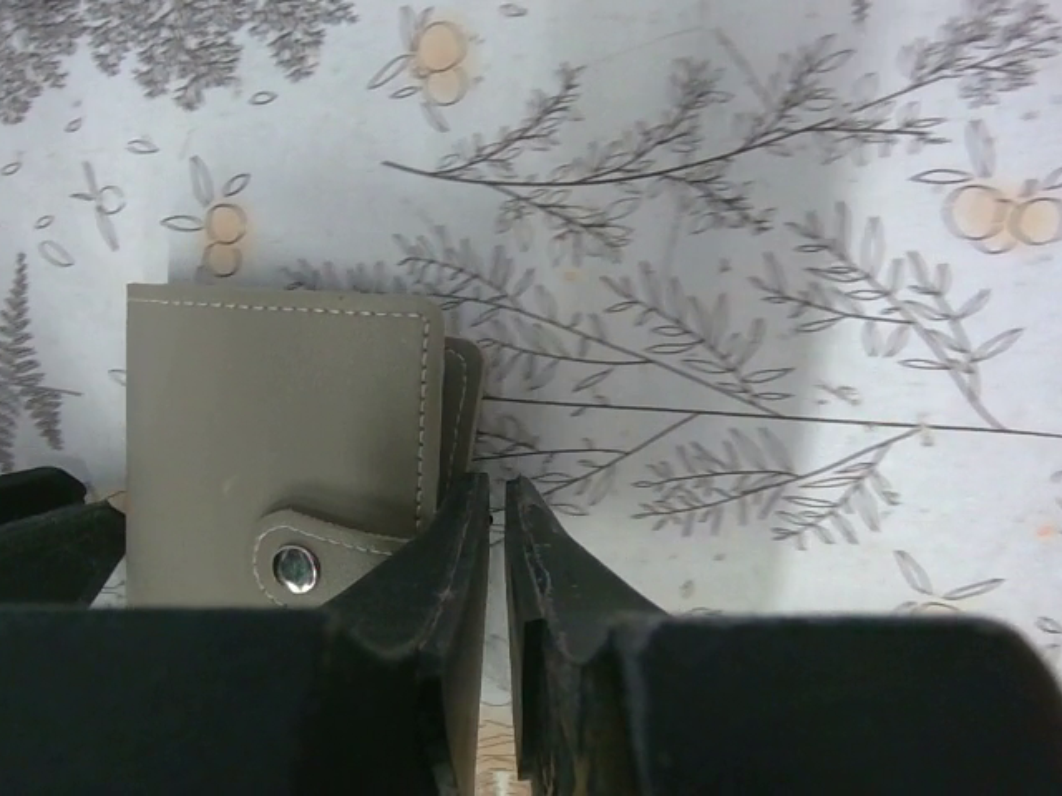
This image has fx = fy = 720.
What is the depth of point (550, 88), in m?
0.139
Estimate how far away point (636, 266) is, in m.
0.140
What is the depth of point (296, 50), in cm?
15.1
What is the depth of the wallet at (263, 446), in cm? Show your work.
Physical size ≈ 7.1 cm
Edges: (128, 446), (472, 446)
Size in pixels = 472 − 128 = 344 px
Depth = focal length × physical size ÷ size in pixels = 720 × 7.1 ÷ 344 = 14.9 cm
